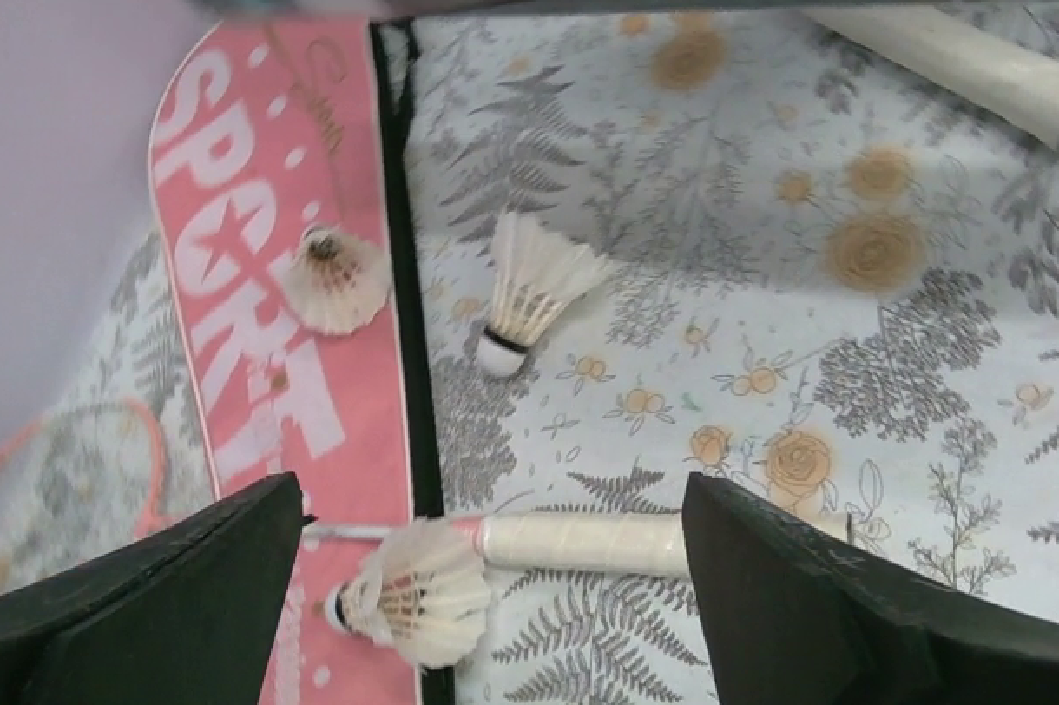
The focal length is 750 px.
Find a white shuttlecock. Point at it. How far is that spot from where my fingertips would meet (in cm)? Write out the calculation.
Where the fingertips would meet: pixel (487, 494), depth ≈ 14.9 cm
White shuttlecock: pixel (339, 275), depth ≈ 46.7 cm
Forward = object depth - fingertip depth = 46.7 - 14.9 = 31.8 cm
Right of the fingertips ≈ -9.7 cm
Down from the fingertips ≈ -9.7 cm
Straight-line distance = √(forward² + right² + down²) = √(31.8² + (-9.7)² + (-9.7)²) = 34.6 cm
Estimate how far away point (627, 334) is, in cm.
38.7
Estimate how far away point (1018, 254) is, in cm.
31.1
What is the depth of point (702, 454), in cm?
34.6
